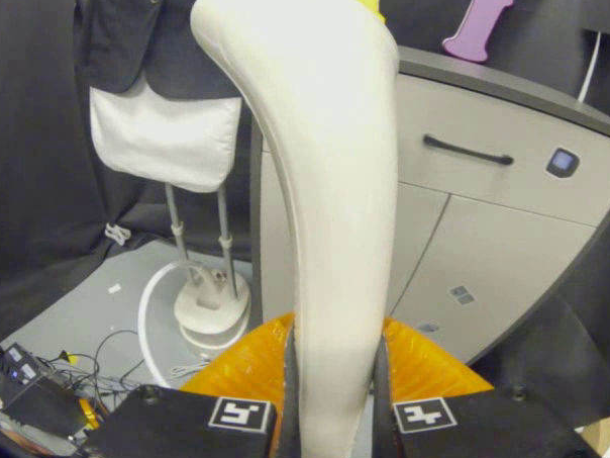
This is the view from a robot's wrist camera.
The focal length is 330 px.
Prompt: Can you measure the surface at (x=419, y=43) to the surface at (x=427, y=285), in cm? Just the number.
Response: 73.3

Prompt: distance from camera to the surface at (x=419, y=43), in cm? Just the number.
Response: 72.3

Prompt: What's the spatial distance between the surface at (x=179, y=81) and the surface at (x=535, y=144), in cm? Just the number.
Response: 54.1

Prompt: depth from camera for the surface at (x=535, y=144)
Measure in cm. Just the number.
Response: 32.4

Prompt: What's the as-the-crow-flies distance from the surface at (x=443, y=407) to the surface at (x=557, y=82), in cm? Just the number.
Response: 110.0

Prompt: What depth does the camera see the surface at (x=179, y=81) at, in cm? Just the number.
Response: 44.8

